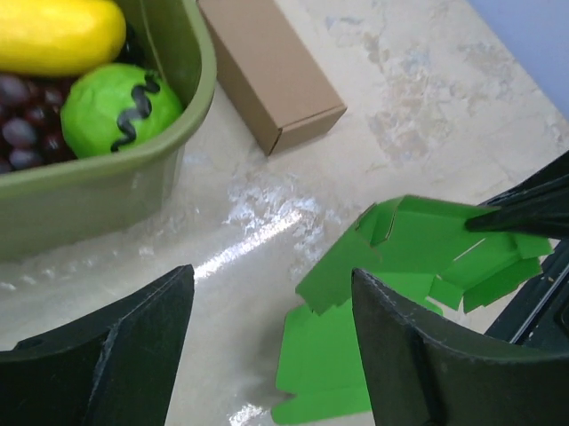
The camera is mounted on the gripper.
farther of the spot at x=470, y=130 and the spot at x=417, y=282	the spot at x=470, y=130
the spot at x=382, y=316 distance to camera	3.8 inches
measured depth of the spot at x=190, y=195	13.7 inches
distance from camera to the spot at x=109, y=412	3.0 inches
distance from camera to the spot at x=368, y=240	7.5 inches
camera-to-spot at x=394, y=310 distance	3.7 inches
